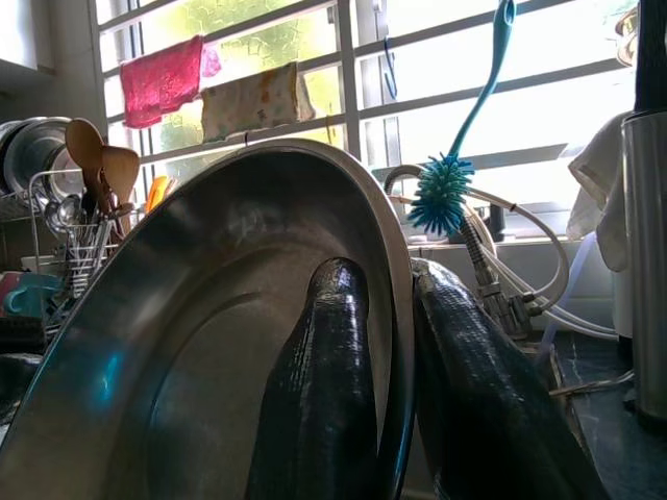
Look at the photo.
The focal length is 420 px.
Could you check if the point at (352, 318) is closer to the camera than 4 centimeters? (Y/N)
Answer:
N
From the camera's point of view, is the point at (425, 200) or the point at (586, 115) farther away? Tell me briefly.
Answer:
I'd go with the point at (586, 115).
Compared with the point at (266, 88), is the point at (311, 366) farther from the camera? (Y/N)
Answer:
N
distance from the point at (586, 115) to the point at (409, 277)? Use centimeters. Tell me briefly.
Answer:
Around 61.5 centimeters.
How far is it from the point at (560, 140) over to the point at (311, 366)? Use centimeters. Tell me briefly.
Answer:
approx 64.6 centimeters
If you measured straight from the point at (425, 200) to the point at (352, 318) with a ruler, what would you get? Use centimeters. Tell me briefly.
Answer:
About 40.7 centimeters, straight-line.
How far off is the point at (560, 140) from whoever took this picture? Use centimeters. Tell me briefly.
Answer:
59.3 centimeters, roughly.
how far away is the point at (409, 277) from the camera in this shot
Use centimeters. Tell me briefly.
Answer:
Around 8.8 centimeters.
